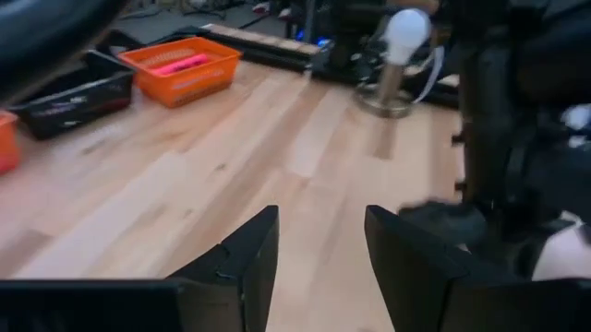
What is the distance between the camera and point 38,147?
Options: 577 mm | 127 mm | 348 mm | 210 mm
348 mm
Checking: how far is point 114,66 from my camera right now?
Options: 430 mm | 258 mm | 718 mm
430 mm
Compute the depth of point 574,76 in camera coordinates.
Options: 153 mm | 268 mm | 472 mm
153 mm
